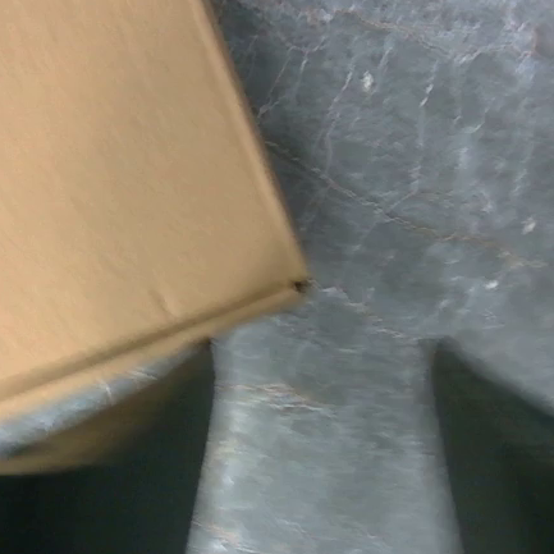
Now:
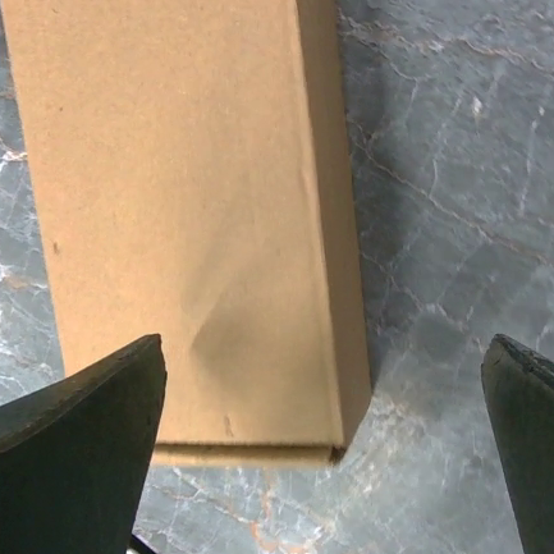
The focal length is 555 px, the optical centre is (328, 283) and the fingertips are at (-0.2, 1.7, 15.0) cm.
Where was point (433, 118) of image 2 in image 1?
[324, 92]
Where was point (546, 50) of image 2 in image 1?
[433, 27]
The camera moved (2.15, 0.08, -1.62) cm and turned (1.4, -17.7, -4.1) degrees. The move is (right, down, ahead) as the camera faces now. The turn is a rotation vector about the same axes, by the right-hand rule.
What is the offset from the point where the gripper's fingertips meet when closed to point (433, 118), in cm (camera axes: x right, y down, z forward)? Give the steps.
Match in image 1: (324, 92)
Lens distortion: small
Without the rotation = (324, 92) rotated by (-1.4, 17.7, 4.1) degrees = (514, 104)
Parallax in x = 514 - 433 = 81 px
Pixels from centre = 514 - 328 = 186 px
Depth = (focal length · move right - pixels from centre · move ahead) / parallax = (555 · 2.15 - 186 · (-1.62)) / 81 = (1193.25 - (-301.32)) / 81 = 1494.57 / 81 = 18.5 cm
Right of the camera = (x - centre x) · depth / focal length = (433 - 328) · 18.5 / 555 = 3.5 cm
Down from the camera = (y - centre y) · depth / focal length = (118 - 283) · 18.5 / 555 = -5.5 cm
From the fingertips = (right, down, depth) - fingertips = (3.5, -5.5, 18.5) - (-0.2, 1.7, 15.0) = (3.7, -7.2, 3.5) cm
If I closed now, would that point be between the fingertips? no
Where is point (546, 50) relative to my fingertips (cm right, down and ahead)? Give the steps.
Match in image 1: (433, 27)
Lens distortion: small
Without the rotation = (433, 27) rotated by (-1.4, 17.7, 4.1) degrees = (646, 29)
Parallax in x = 646 - 546 = 100 px
Pixels from centre = 646 - 328 = 318 px
Depth = (focal length · move right - pixels from centre · move ahead) / parallax = (555 · 2.15 - 318 · (-1.62)) / 100 = (1193.25 - (-515.16)) / 100 = 1708.41 / 100 = 17.1 cm
Right of the camera = (x - centre x) · depth / focal length = (546 - 328) · 17.1 / 555 = 6.7 cm
Down from the camera = (y - centre y) · depth / focal length = (50 - 283) · 17.1 / 555 = -7.2 cm
From the fingertips = (right, down, depth) - fingertips = (6.7, -7.2, 17.1) - (-0.2, 1.7, 15.0) = (6.9, -8.9, 2.1) cm
If I closed now, would that point be between the fingertips? no
